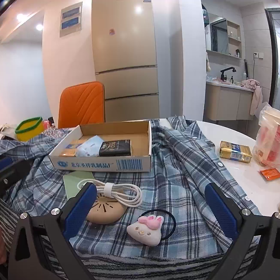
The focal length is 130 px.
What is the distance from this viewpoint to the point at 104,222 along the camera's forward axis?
0.16m

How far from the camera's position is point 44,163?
0.31 m

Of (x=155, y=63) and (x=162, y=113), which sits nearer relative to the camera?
(x=155, y=63)

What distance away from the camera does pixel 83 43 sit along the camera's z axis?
120.4 centimetres

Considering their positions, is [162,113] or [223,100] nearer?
[223,100]

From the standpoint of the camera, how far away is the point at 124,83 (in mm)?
1035

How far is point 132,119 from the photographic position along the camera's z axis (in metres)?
1.20

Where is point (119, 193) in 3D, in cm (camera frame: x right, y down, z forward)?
(-3.2, 8.2, 19.3)

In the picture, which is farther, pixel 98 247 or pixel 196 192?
pixel 196 192

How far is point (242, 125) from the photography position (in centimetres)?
165.2

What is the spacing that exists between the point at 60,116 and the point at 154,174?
26.67 inches

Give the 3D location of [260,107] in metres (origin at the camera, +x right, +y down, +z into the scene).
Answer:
(1.487, -0.431, 1.105)

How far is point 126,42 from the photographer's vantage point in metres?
0.86

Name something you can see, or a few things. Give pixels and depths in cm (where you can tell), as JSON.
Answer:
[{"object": "orange sachet", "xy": [270, 174]}, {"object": "plush bunny hair tie", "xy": [147, 229]}, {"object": "white table", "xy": [247, 178], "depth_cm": 20.7}, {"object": "gold pack", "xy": [235, 152], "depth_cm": 25.6}]

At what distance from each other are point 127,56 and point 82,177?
1007 mm

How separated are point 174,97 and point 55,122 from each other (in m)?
1.71

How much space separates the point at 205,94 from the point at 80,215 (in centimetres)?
154.4

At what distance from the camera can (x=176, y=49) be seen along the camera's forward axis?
3.645 feet
